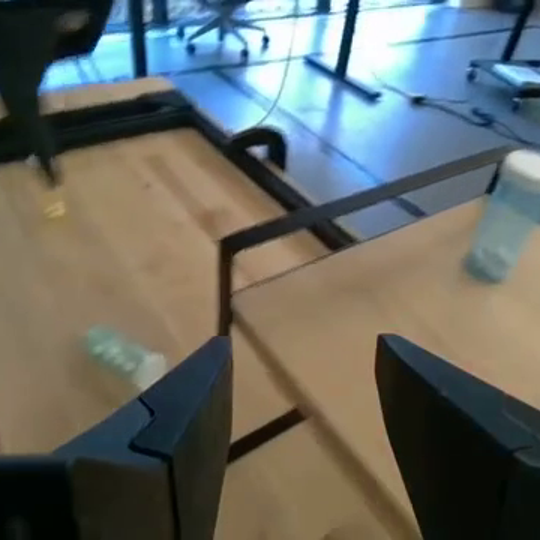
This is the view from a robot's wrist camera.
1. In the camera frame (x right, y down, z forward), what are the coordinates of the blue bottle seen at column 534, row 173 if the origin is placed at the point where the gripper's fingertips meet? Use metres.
[0.106, -0.061, 0.100]
